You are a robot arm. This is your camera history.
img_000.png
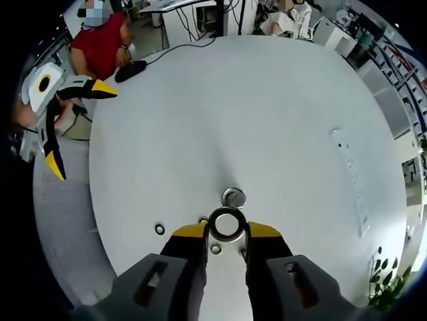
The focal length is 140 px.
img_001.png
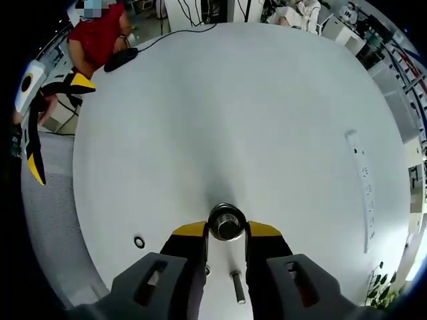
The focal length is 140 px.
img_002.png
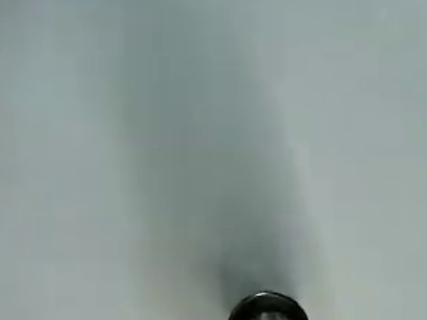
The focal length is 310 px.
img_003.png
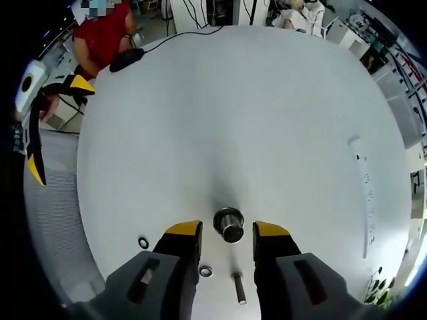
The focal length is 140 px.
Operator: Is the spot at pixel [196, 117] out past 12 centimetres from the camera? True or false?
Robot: true
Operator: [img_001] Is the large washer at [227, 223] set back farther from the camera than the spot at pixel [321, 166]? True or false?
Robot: false
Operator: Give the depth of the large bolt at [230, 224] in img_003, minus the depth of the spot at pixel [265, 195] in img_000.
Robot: -11.5 centimetres
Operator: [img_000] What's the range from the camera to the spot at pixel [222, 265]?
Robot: 19.2 centimetres
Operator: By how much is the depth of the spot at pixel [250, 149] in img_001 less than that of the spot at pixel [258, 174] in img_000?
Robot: 4.5 centimetres
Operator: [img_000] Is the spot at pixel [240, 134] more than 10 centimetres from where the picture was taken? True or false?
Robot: true
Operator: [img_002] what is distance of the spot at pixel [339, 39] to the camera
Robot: 17.8 centimetres
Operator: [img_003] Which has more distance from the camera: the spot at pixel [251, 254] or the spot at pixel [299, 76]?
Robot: the spot at pixel [299, 76]
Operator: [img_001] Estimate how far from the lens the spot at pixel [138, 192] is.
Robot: 17.4 centimetres
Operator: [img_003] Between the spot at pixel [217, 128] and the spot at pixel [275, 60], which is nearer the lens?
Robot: the spot at pixel [217, 128]
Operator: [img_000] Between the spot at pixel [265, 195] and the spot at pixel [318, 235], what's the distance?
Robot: 15.0 centimetres
